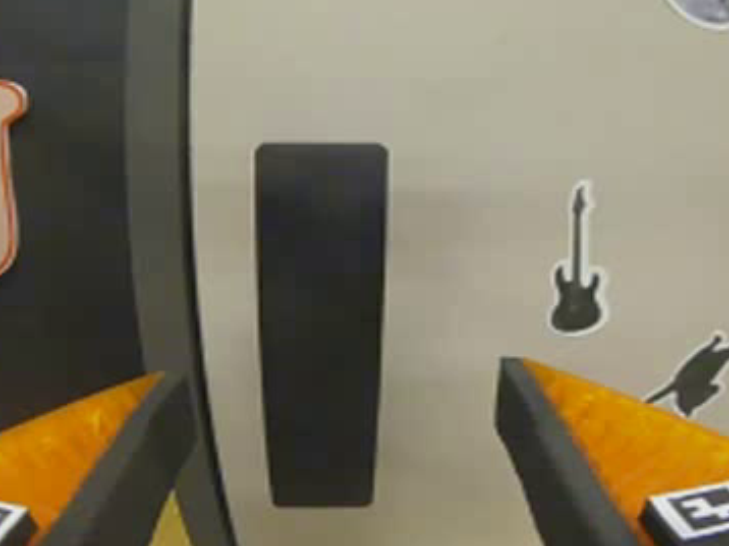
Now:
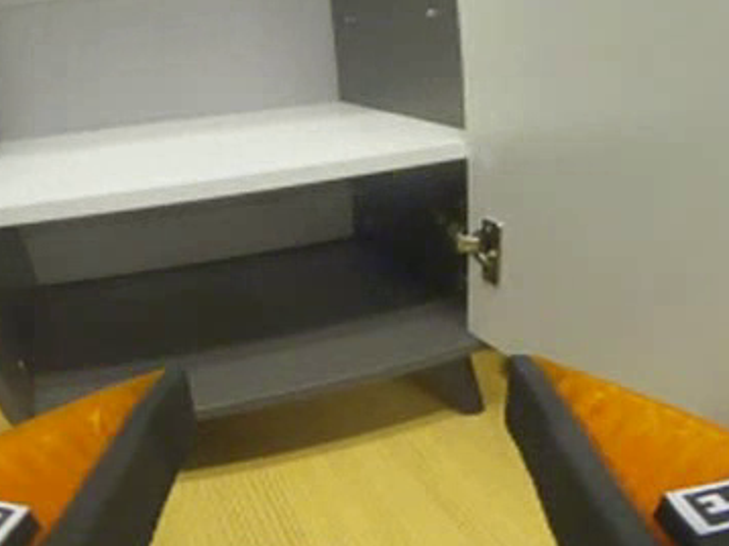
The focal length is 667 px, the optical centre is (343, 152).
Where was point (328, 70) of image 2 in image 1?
hidden
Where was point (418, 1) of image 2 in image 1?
hidden
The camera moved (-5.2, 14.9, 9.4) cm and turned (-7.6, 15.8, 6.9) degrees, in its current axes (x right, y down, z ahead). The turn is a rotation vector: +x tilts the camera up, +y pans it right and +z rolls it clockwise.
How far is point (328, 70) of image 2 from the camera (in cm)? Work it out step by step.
Same point in image 1: hidden, so can't triangulate
Depth by eye ≈ 75.2 cm
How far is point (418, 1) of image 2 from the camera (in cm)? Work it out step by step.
Same point in image 1: hidden, so can't triangulate
Depth by eye ≈ 56.2 cm
